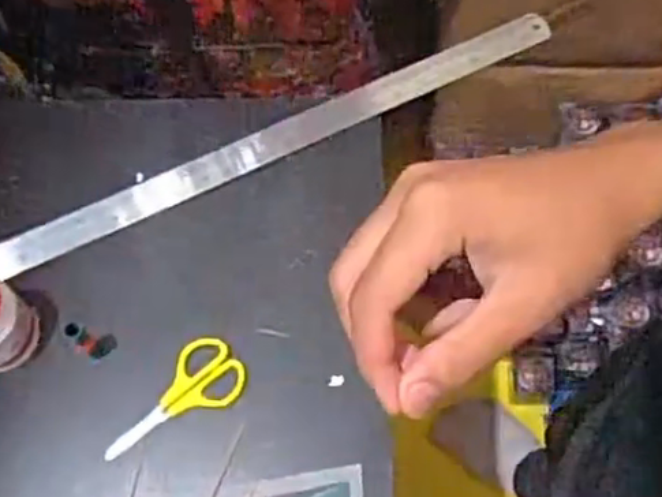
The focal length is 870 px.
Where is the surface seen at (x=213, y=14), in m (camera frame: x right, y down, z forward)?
(-0.122, -0.242, 0.906)

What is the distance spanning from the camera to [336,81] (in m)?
1.04

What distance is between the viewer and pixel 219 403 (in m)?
0.65

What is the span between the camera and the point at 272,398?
0.65 meters

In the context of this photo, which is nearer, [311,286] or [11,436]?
[311,286]

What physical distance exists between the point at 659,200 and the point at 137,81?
777 millimetres

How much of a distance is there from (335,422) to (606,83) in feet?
2.56

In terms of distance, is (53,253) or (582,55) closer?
(53,253)

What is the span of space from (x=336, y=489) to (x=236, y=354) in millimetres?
123

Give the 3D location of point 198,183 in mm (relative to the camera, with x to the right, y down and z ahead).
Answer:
(-108, -53, 713)

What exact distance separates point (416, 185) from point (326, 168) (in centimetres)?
38.3

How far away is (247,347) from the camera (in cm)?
65.9

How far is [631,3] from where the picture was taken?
1.07 meters

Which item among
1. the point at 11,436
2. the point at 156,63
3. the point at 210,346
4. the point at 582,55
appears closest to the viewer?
the point at 210,346

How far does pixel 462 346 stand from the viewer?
33.7 centimetres

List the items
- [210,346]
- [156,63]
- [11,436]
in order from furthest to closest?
[156,63]
[11,436]
[210,346]

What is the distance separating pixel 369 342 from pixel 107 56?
74.1cm

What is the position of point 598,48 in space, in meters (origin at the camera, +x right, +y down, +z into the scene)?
(0.352, -0.263, 1.146)

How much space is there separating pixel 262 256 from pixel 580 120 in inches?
28.09

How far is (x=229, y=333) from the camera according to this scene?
0.67 meters

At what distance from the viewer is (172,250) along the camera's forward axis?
690 millimetres

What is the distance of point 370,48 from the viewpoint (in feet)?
3.29

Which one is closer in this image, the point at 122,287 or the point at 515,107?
the point at 122,287
